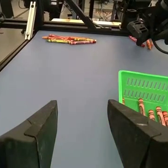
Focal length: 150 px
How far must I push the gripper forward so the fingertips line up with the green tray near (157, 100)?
16.9 cm.
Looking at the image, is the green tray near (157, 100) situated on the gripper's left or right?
Right.
